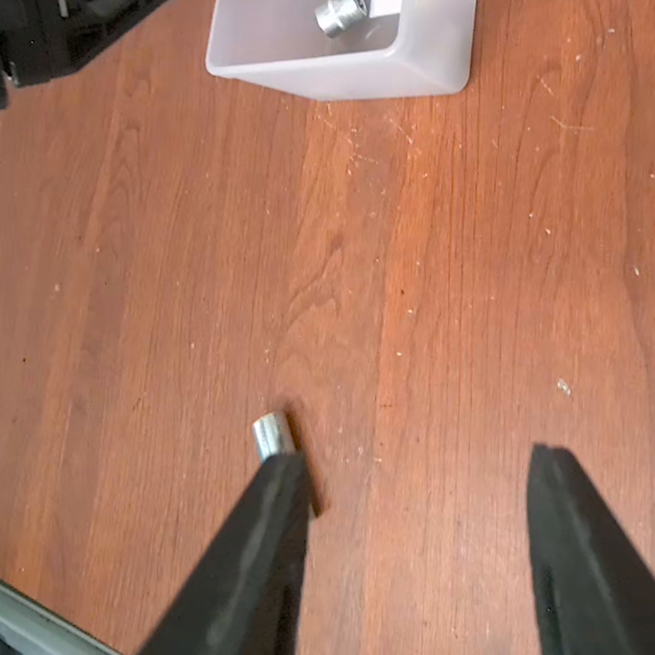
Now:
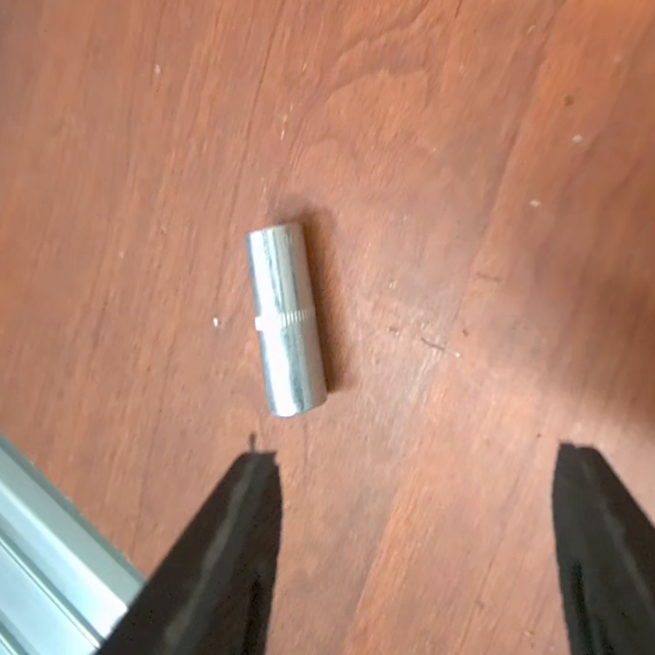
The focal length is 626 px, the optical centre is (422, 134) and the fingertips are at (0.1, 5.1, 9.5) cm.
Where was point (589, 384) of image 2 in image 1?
[447, 448]
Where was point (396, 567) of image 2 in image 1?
[375, 622]
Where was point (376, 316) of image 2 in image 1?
[335, 454]
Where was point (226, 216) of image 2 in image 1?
[243, 423]
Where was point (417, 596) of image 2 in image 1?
[391, 637]
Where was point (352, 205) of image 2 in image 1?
[310, 390]
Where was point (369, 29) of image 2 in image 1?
[302, 284]
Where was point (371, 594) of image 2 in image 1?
[365, 651]
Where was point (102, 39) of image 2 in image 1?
[158, 337]
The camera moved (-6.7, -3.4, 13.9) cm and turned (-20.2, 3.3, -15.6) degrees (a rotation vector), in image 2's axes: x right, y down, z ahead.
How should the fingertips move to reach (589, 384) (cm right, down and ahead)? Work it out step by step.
Match in image 1: (447, 448)
Lens distortion: small
Corrected for the turn = (447, 448) rotated by (20.2, -3.3, 15.6) degrees = (362, 199)
Disparity in x = 362 - 589 = -227 px
Pixels from centre = 362 - 422 = -60 px
Depth = (focal length · move right - pixels from centre · move ahead) / disparity = (626 · (-6.7) - (-60) · 13.9) / (-227) = (-4194.2 - (-834)) / (-227) = -3360.2 / (-227) = 14.8 cm
Right of the camera ≈ 4.0 cm
Down from the camera ≈ 5.5 cm
Offset = (right, down, depth) - fingertips = (4.0, 5.5, 14.8) - (0.1, 5.1, 9.5) = (3.9, 0.4, 5.3) cm
Between the fingers? no
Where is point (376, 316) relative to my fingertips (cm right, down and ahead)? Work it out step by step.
Match in image 1: (335, 454)
Lens distortion: small, but non-square pixels can throw off triangulation
Depth by eye ≈ 17.5 cm
Right of the camera ≈ -1.3 cm
Down from the camera ≈ 4.8 cm
Offset = (right, down, depth) - fingertips = (-1.3, 4.8, 17.5) - (0.1, 5.1, 9.5) = (-1.4, -0.3, 8.0) cm
Between the fingers? no
